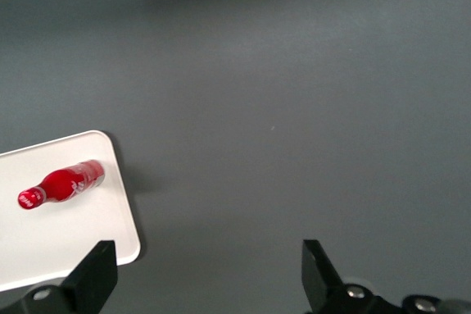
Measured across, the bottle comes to 4.8 cm.
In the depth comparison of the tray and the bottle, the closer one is the bottle.
